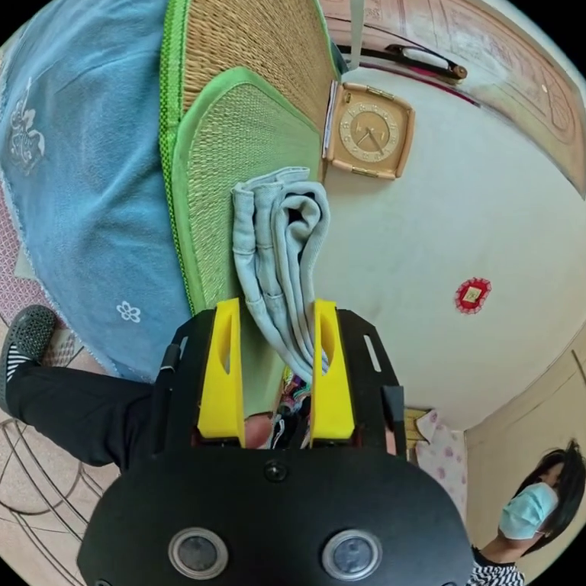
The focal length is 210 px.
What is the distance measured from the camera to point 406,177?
45.56 inches

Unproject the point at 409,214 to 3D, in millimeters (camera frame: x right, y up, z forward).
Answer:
(785, 533, 1285)

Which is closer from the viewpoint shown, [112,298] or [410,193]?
[112,298]

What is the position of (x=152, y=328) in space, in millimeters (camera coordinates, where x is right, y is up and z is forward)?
(-190, -46, 250)

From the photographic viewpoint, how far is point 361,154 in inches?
43.02

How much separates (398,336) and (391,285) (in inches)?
23.03

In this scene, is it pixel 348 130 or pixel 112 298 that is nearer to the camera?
pixel 112 298

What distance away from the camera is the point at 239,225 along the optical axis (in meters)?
0.25

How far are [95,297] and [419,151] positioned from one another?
1610mm

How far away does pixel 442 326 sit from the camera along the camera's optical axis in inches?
67.87

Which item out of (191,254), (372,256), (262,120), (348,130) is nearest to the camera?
(191,254)

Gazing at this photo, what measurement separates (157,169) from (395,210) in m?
1.47

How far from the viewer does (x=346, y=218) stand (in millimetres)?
1395

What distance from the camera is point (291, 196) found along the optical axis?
0.23m

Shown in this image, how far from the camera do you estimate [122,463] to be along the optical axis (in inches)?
10.61

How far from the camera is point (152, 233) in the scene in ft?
0.59

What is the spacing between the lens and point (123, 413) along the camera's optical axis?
0.979ft

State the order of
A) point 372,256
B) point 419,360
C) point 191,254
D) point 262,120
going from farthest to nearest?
point 419,360, point 372,256, point 262,120, point 191,254

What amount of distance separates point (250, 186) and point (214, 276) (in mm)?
129

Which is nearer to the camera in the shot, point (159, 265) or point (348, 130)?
point (159, 265)

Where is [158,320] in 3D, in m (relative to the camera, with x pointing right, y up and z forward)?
(-0.175, -0.034, 0.243)

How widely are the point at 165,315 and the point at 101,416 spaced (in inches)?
12.69

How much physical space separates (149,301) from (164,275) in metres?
0.05
